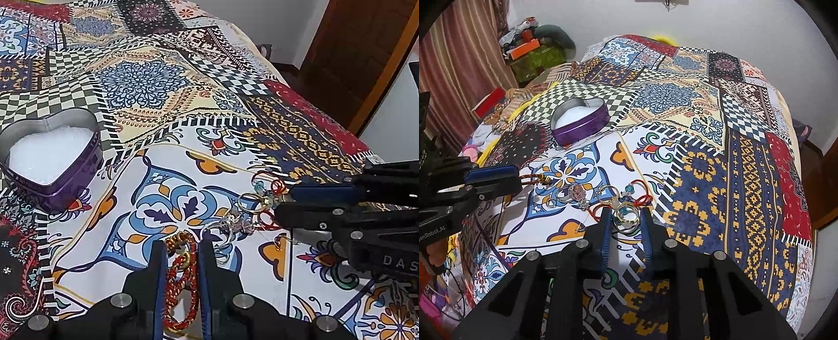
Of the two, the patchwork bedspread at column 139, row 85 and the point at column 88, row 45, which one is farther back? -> point at column 88, row 45
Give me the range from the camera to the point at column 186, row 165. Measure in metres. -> 0.215
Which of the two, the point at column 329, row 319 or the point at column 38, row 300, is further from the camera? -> point at column 38, row 300
